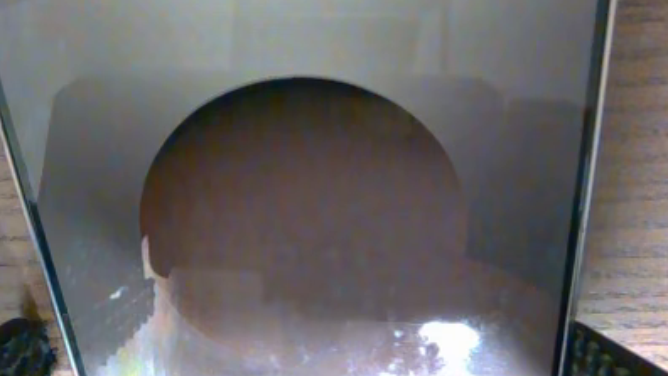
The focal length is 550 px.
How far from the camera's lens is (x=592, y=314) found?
0.097 metres

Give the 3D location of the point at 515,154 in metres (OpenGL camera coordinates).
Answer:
(0.026, 0.005, -0.082)

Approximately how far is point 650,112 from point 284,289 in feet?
0.201

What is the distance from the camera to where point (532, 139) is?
81 millimetres

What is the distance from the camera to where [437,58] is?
0.075 meters

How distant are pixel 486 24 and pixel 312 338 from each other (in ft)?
0.188

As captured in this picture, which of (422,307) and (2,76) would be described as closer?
(2,76)

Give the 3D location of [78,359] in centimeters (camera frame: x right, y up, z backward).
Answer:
(-4.5, -3.1, -9.6)

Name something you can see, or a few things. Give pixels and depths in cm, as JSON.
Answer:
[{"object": "phone", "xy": [311, 193], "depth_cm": 8.3}]

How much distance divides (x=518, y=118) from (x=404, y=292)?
33 millimetres

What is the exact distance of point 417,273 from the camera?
9.0cm

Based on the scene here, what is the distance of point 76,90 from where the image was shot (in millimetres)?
74

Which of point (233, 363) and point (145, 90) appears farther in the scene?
point (233, 363)

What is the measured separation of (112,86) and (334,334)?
0.054 m

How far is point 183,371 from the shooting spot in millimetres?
97

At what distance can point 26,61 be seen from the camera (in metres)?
0.072

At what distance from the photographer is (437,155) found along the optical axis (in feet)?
0.267
